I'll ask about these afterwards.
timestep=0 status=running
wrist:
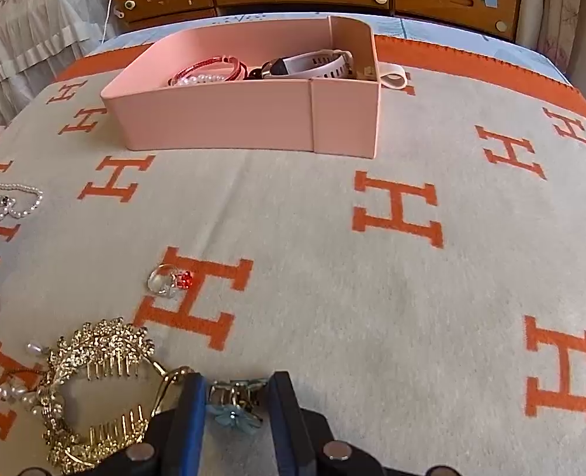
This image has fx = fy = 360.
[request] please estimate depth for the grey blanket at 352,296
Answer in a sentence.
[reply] The grey blanket at 352,296 has a depth from the camera of 14.6 cm.
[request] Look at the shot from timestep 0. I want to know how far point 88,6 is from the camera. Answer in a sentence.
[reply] Measured from the camera, point 88,6 is 88.8 cm away.
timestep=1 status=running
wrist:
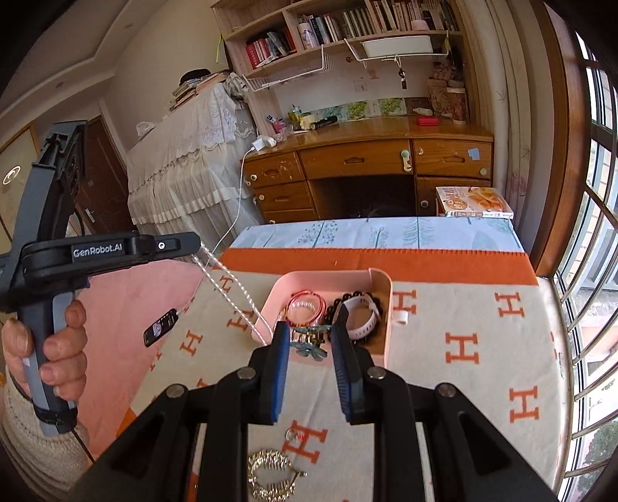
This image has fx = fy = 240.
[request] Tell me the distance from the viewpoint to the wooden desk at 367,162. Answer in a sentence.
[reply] The wooden desk at 367,162 lies at roughly 88.7 cm from the camera.
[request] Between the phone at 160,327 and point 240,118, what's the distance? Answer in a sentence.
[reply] The distance from the phone at 160,327 to point 240,118 is 116.3 cm.
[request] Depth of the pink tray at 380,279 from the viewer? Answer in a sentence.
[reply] Measured from the camera, the pink tray at 380,279 is 31.8 cm away.
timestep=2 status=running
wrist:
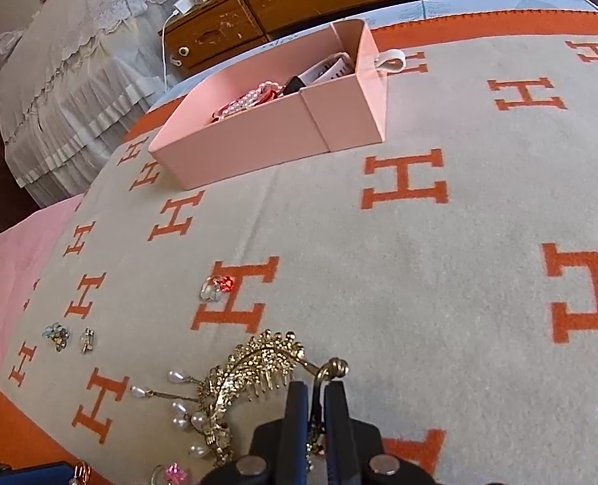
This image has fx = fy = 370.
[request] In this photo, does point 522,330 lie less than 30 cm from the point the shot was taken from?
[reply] yes
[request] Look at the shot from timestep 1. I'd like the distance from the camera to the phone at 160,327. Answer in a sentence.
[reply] The z-distance from the camera to the phone at 160,327 is 63.9 cm.
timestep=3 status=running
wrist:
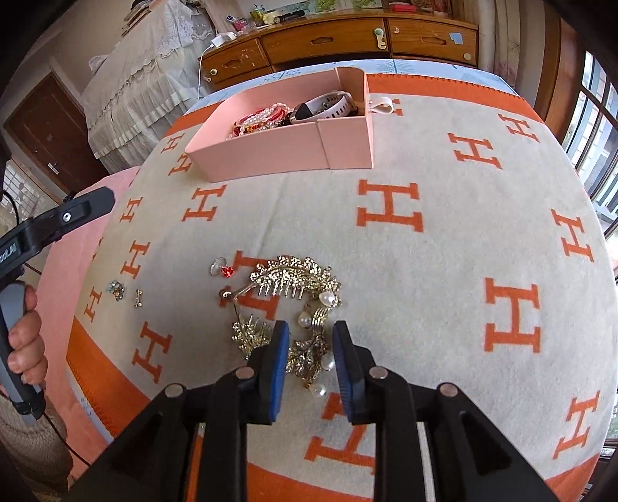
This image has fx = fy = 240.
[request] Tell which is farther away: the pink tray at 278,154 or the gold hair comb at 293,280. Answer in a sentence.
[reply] Of the pair the pink tray at 278,154 and the gold hair comb at 293,280, the one farther out is the pink tray.
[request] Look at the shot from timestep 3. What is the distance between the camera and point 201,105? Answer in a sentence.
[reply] The distance from the camera to point 201,105 is 38.5 cm.
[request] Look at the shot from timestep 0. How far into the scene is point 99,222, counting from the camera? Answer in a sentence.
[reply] The distance from the camera to point 99,222 comes out to 18.7 cm.
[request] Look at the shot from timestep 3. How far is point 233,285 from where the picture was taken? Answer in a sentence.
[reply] The range from the camera to point 233,285 is 16.1 cm.
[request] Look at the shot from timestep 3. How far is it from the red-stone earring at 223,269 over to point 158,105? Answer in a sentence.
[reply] Between the red-stone earring at 223,269 and point 158,105, the distance is 135.1 cm.
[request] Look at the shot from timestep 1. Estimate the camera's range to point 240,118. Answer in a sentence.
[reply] The depth of point 240,118 is 113.3 cm.
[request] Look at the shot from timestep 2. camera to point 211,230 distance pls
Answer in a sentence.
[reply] The camera sees point 211,230 at a depth of 23.9 cm.
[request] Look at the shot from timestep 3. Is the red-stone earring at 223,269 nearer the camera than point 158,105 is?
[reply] yes
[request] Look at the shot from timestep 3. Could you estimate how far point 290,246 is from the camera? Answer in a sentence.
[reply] The distance between the lens and point 290,246 is 16.2 cm.
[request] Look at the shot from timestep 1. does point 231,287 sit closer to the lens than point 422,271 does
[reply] no
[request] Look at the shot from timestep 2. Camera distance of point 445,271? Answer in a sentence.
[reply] Measured from the camera, point 445,271 is 14.5 cm away.
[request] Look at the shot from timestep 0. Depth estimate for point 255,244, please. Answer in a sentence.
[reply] Point 255,244 has a depth from the camera of 16.7 cm.
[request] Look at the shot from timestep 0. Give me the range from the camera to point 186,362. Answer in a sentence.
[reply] The range from the camera to point 186,362 is 13.1 cm.
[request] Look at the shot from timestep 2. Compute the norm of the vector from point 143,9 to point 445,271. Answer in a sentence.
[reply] Between point 143,9 and point 445,271, the distance is 143.2 cm.
